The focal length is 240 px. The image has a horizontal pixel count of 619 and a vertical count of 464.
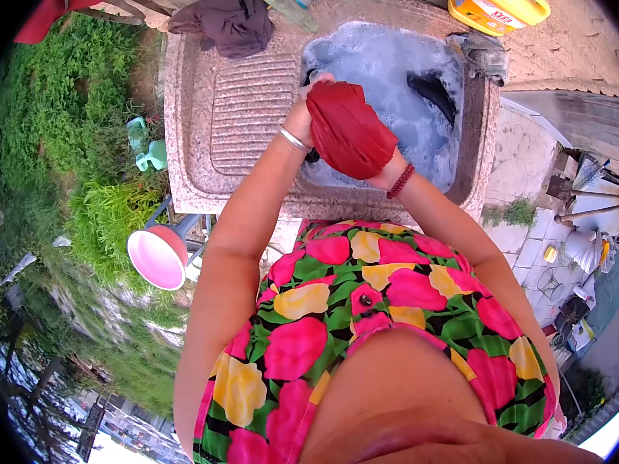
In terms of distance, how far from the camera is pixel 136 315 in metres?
2.073

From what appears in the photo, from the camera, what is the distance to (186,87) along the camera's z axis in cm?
41.6

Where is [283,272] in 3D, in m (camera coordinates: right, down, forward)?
(-0.027, 0.041, 0.242)

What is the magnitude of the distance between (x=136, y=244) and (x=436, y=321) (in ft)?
4.170

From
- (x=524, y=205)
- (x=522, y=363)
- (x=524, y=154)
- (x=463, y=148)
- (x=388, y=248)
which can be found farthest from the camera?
(x=524, y=205)

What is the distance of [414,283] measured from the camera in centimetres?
20.7

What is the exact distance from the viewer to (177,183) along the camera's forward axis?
499mm

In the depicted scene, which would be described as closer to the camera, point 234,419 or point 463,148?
point 234,419

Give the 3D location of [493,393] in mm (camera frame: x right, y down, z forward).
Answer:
(138, 123, 105)

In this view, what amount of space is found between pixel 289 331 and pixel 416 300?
0.116 meters

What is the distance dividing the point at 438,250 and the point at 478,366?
13.9 centimetres

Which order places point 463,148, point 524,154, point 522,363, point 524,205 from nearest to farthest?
1. point 522,363
2. point 463,148
3. point 524,154
4. point 524,205

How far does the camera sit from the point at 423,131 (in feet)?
1.667

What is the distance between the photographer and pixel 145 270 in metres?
0.955

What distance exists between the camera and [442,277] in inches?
7.84

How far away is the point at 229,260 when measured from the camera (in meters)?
0.288

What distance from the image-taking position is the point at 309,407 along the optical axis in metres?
0.129

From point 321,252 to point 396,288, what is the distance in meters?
0.088

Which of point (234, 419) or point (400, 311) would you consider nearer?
point (234, 419)

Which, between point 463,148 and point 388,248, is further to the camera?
point 463,148

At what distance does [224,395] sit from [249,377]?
0.025 metres

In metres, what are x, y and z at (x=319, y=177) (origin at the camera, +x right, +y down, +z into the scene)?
(0.026, -0.136, 0.583)

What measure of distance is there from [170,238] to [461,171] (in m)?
1.159
